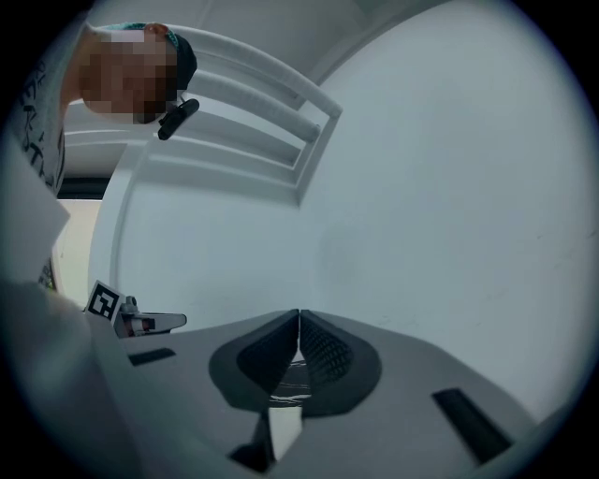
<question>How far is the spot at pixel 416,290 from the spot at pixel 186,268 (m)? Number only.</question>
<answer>0.876</answer>
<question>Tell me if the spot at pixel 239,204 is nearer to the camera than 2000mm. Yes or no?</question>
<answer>Yes</answer>
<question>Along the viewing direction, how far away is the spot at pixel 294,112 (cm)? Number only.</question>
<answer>68.8</answer>
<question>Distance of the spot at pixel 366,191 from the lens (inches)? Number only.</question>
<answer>22.9</answer>
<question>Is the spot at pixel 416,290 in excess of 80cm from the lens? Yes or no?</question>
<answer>No</answer>
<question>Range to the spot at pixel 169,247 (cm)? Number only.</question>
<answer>45.2</answer>
